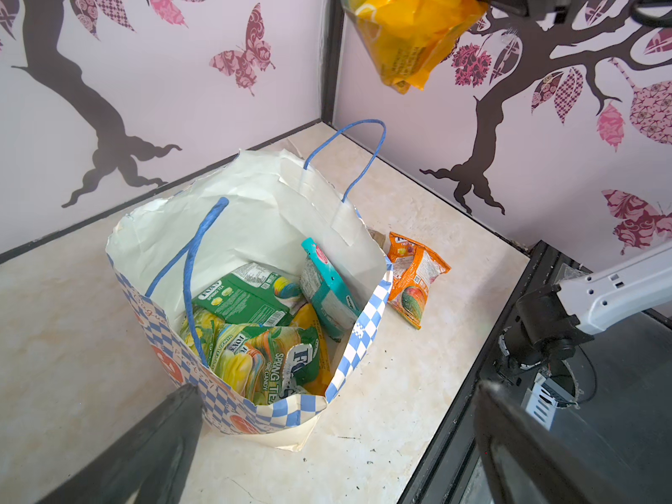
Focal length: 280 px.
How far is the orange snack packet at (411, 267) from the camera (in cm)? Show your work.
Real size ≈ 12.4 cm
Opposite edges: (392, 306), (423, 244)
Apparent size = √((423 − 392)² + (306 − 244)²) = 69 px
Depth = focal length × real size ÷ apparent size = 280 × 12.4 ÷ 69 = 50.3 cm
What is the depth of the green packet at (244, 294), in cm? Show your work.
Real size ≈ 14.5 cm
Opposite edges: (216, 281), (292, 317)
Apparent size = √((292 − 216)² + (317 − 281)²) = 84 px
Depth = focal length × real size ÷ apparent size = 280 × 14.5 ÷ 84 = 48.3 cm
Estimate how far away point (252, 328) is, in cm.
39.2
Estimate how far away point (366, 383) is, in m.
0.451
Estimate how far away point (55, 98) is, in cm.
47.9
